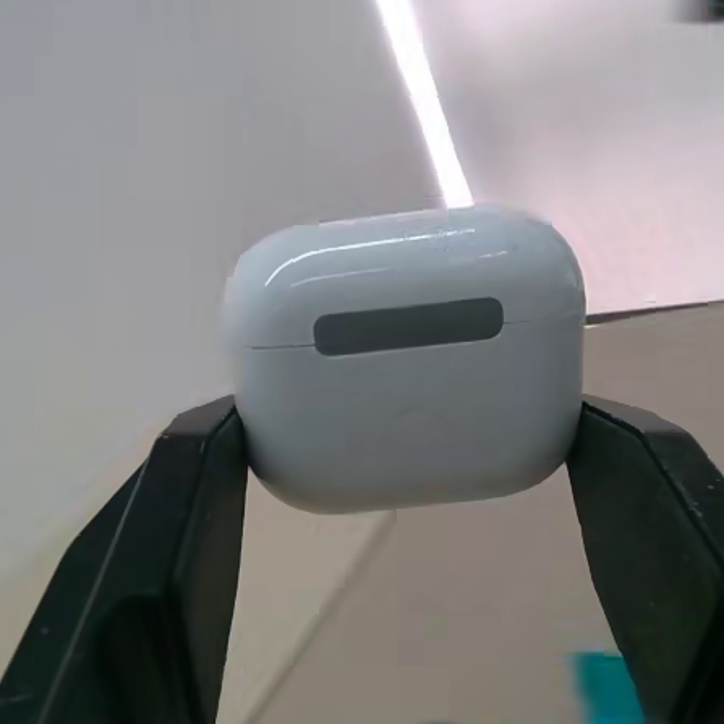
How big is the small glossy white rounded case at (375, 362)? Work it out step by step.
True size ≈ 4.6 cm
Opposite edges: (236, 378), (580, 340)
Apparent size = sqrt((580 - 236)^2 + (378 - 340)^2) = 346 px
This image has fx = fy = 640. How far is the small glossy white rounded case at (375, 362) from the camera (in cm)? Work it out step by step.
Depth = focal length * true size / apparent size = 640 * 4.6 / 346 = 8.5 cm
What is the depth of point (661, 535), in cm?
6.9
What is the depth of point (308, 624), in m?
0.371
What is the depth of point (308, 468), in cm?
8.8
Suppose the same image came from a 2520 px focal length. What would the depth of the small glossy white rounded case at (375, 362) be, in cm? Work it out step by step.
Depth = focal length * true size / apparent size = 2520 * 4.6 / 346 = 33.5 cm
